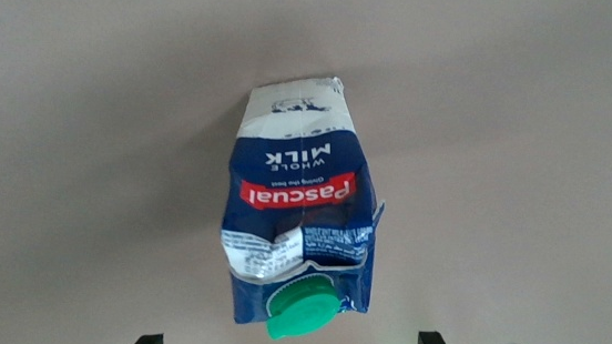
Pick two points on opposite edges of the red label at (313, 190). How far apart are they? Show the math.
Actual size ≈ 5.2 cm
Opposite edges: (241, 196), (355, 187)
Apparent size = √((355 - 241)² + (196 - 187)²) = 114 px
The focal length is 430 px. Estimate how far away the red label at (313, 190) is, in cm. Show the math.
Distance from the camera = focal length · actual size / apparent size = 430 · 5.2 / 114 = 19.6 cm
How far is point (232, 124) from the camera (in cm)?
35.5
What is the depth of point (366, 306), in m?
0.21
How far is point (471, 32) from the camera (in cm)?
33.9
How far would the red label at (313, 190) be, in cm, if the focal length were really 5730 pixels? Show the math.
Distance from the camera = focal length · actual size / apparent size = 5730 · 5.2 / 114 = 261.4 cm
